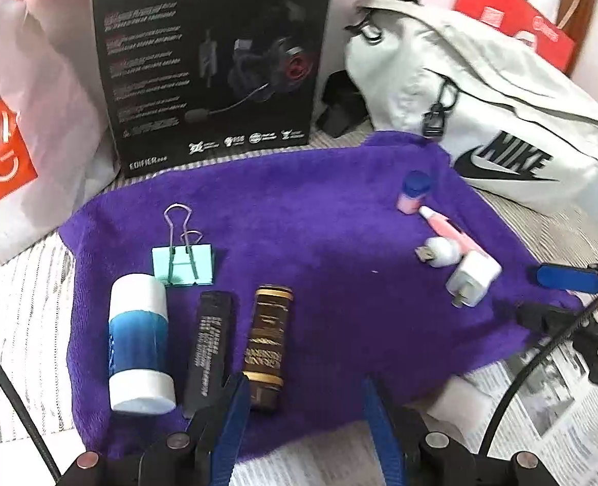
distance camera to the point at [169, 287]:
200 mm.
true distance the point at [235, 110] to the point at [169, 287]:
190 mm.
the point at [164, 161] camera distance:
301 mm.
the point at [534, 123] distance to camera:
264 mm.
